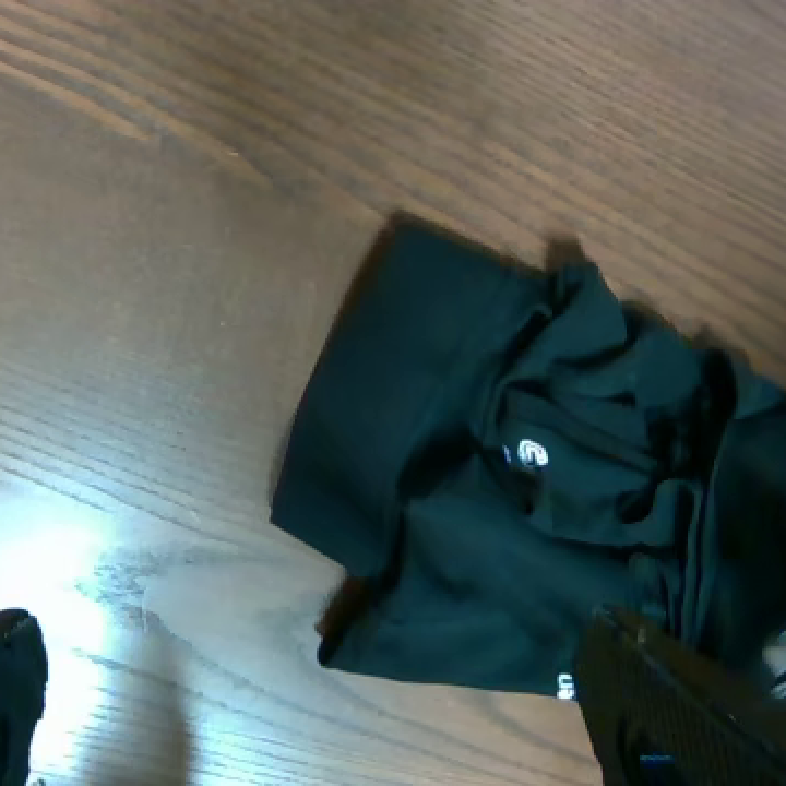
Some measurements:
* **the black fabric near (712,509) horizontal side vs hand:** right
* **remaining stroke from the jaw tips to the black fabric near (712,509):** 9.8 in
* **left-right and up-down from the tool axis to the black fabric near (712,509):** 8.6 in to the right and 6.1 in down
